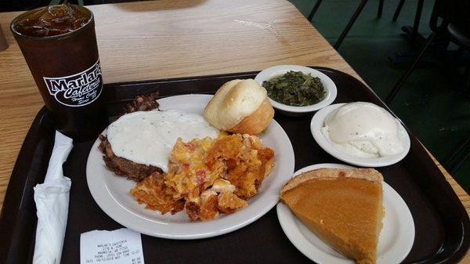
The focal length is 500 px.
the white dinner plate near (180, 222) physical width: 217 mm
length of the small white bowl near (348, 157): 119 mm
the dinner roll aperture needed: 82 mm
